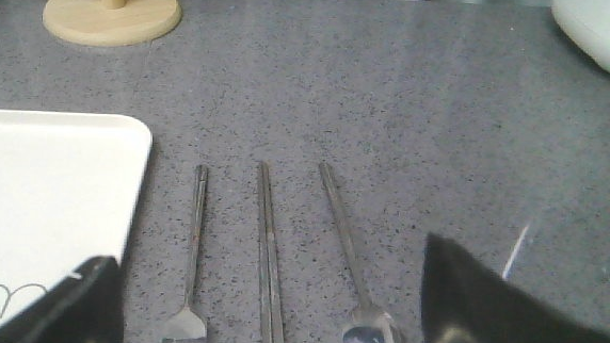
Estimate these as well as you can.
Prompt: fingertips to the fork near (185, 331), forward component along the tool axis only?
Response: ~14.8 centimeters

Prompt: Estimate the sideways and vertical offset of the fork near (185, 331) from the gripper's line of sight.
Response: Left: 5.0 centimeters, down: 13.5 centimeters

